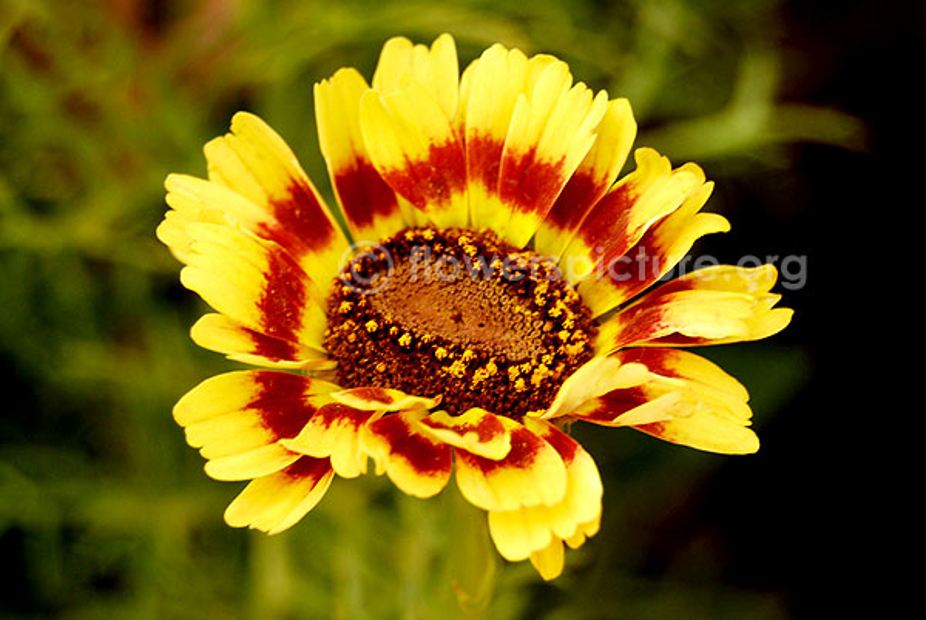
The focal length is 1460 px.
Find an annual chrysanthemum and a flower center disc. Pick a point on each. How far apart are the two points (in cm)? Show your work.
Annual chrysanthemum: pixel (454, 295), depth ≈ 13.9 cm
Flower center disc: pixel (457, 321), depth ≈ 13.7 cm
Difference across the image ≈ 0.2 cm
Depth difference = 13.9 - 13.7 = 0.2 cm
Distance = sqrt(difference across the image^2 + depth difference^2) = sqrt(0.2^2 + 0.2^2) = 0.3 cm
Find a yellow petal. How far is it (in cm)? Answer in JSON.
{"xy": [354, 159], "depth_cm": 14.5}
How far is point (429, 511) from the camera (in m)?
0.170
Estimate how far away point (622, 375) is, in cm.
11.9
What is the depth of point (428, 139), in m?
0.139
